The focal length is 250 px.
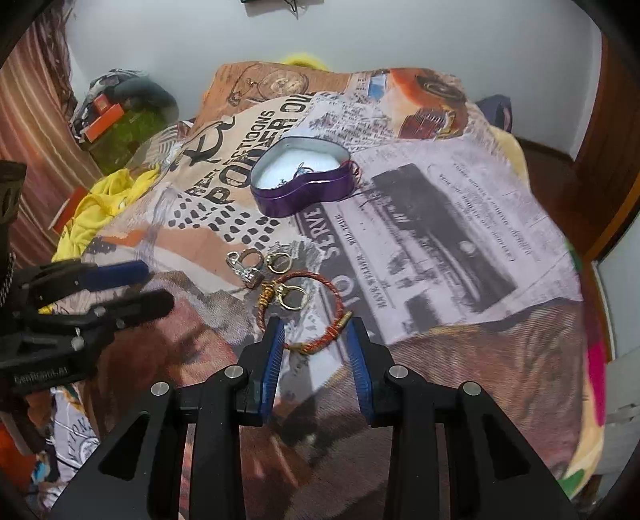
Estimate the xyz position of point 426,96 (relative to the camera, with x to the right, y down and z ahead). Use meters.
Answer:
(0.275, -0.404, 0.446)

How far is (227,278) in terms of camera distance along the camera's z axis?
0.19m

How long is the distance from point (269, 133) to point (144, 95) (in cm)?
149.5

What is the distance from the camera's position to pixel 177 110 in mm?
1282

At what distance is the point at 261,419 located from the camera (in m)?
0.06

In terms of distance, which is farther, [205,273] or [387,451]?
[205,273]

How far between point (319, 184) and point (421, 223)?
0.10 metres

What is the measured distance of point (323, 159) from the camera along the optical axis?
0.24 m

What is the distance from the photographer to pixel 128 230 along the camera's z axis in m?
0.20

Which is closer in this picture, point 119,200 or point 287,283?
point 287,283

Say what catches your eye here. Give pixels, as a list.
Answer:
- yellow garment (100, 208)

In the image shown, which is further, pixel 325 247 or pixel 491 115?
pixel 491 115

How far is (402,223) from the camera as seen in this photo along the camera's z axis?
188mm

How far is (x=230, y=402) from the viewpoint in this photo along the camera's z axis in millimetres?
64

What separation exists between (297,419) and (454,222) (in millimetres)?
184

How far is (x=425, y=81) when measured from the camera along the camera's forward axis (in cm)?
47.5

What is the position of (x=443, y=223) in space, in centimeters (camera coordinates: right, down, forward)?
(10.7, -3.4, 18.0)

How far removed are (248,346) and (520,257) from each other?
0.21 meters
